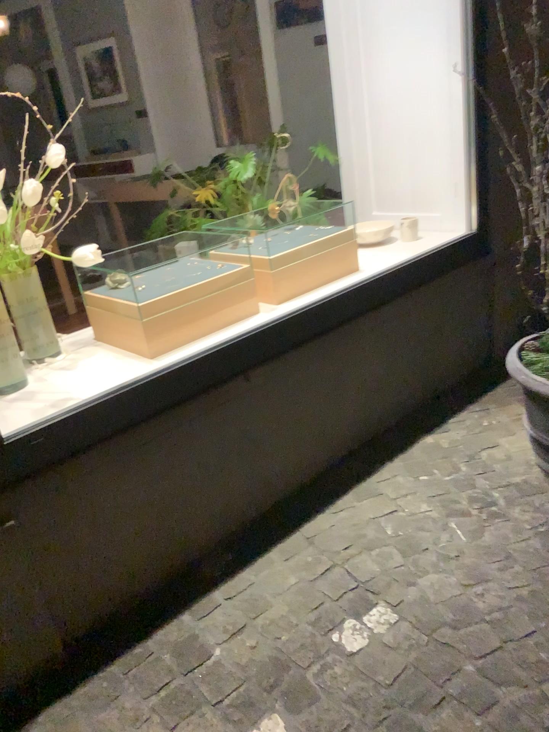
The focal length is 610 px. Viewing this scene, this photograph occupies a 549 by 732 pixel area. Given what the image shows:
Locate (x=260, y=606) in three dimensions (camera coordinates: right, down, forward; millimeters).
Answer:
(-38, 722, 1774)

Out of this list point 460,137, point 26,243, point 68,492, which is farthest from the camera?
point 460,137

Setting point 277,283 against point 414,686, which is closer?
point 414,686

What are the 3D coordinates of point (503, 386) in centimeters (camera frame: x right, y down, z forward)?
(106, 13, 282)

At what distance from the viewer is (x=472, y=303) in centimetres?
285

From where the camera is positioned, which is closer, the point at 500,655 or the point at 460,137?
the point at 500,655

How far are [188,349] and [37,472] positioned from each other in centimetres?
64

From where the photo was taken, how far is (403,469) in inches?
90.8

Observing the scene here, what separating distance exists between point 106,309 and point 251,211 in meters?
1.36

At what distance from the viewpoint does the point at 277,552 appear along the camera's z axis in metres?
1.97

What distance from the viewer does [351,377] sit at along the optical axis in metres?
2.36

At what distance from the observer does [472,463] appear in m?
2.30

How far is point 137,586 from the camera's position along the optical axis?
1.84 meters

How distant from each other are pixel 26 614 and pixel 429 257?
1.98 metres

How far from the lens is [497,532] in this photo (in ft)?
6.40

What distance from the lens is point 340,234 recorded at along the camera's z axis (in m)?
2.44

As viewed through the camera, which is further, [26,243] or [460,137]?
[460,137]

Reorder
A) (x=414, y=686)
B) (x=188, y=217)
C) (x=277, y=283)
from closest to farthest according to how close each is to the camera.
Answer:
(x=414, y=686) < (x=277, y=283) < (x=188, y=217)

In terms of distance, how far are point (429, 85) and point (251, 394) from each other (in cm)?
169

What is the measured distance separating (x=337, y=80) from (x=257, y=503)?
2.15 metres

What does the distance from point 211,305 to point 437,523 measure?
3.43ft

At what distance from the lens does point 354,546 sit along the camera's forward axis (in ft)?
6.42

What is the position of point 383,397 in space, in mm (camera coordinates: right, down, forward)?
(457, 164, 2531)
